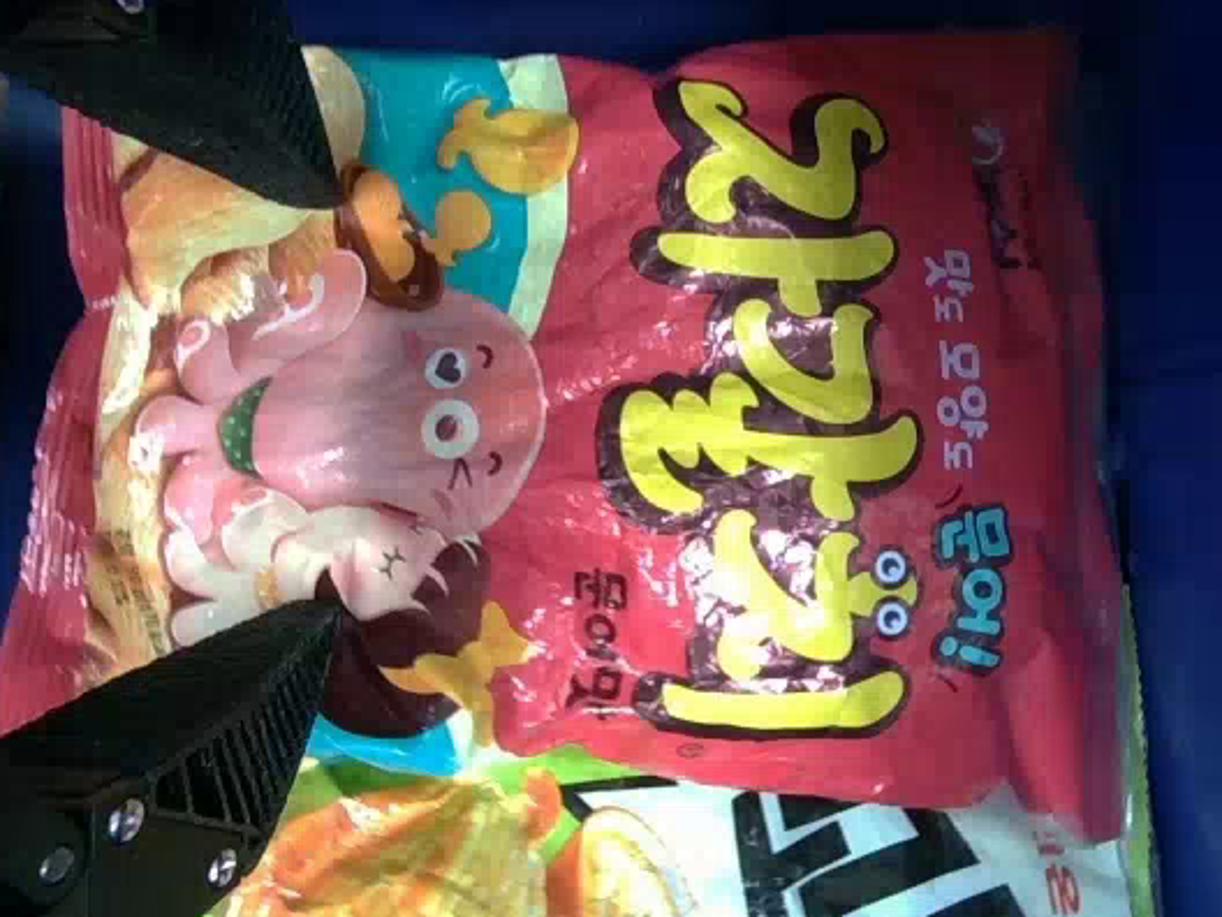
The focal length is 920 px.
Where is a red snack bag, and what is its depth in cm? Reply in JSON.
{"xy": [713, 499], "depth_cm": 17.8}
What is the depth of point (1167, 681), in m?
0.203
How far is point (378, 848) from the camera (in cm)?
18.8
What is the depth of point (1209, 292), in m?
0.190
